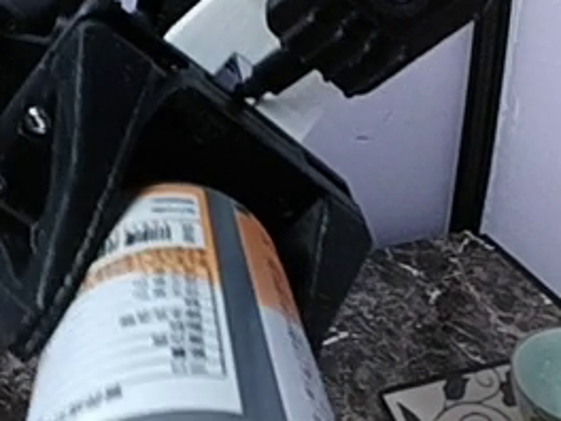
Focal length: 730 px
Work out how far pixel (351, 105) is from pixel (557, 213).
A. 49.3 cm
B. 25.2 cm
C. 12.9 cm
B.
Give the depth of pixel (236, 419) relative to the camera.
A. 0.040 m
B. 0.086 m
B.
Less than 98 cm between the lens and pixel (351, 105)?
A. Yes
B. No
A.
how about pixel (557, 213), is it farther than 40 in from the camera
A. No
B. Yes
A.
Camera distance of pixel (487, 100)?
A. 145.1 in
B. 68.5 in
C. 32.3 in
C.
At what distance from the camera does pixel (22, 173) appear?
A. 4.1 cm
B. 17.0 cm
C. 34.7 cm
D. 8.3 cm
B.
